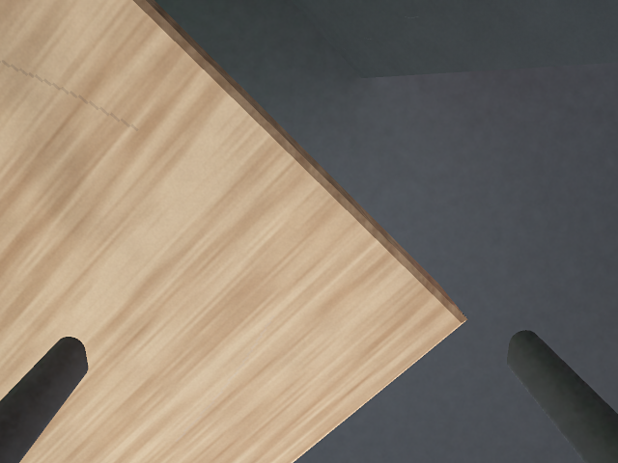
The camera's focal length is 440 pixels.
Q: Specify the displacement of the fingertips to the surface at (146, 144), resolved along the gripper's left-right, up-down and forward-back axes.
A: 1.6 in to the left, 2.0 in up, 0.7 in forward
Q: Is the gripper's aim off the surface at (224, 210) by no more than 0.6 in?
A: no
